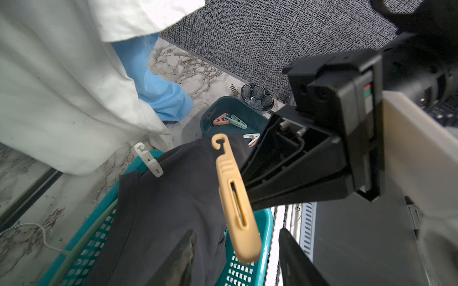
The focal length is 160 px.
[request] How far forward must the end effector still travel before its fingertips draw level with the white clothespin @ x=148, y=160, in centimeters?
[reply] 14.3 cm
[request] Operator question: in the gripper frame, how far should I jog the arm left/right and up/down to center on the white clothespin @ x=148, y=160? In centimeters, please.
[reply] 12.8 cm left, 3.8 cm down
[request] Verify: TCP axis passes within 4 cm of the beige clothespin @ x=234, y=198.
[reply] Yes
